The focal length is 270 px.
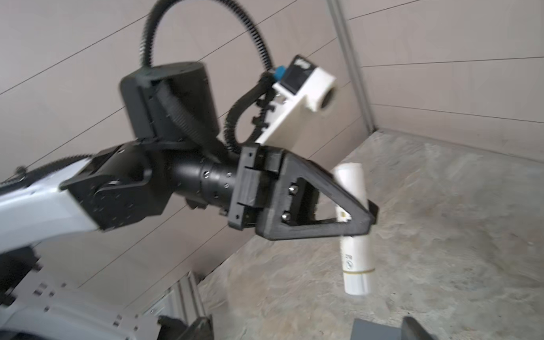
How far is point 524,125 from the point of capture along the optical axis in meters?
0.502

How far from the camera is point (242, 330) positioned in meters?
0.555

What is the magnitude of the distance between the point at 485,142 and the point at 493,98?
4.43 inches

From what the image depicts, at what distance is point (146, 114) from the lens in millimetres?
243

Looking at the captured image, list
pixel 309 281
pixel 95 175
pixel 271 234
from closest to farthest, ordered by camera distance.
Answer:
pixel 271 234 → pixel 95 175 → pixel 309 281

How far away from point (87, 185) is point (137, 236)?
0.522 metres

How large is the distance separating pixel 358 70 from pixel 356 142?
0.226 meters

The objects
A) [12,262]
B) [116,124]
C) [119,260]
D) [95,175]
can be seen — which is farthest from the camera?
[119,260]

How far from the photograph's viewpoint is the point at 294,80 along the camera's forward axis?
23.3cm

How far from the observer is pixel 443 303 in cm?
39.6

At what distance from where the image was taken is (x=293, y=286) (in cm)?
56.9

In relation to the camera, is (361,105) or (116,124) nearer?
(116,124)

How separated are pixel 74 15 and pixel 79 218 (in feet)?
1.638

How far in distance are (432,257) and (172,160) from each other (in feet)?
1.527

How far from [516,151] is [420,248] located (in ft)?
1.051

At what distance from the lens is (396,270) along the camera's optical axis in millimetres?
477

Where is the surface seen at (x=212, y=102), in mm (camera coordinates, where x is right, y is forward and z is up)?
(-55, 259, 58)

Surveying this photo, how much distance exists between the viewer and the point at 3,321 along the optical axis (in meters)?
0.338

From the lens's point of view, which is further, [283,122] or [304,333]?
[304,333]

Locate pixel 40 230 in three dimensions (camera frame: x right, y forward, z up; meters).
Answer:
(-0.218, 0.275, -0.054)

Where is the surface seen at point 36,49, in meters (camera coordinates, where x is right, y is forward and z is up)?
(-0.448, 0.573, 0.218)

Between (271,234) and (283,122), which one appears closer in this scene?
(271,234)

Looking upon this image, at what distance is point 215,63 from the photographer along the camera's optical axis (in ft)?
2.290
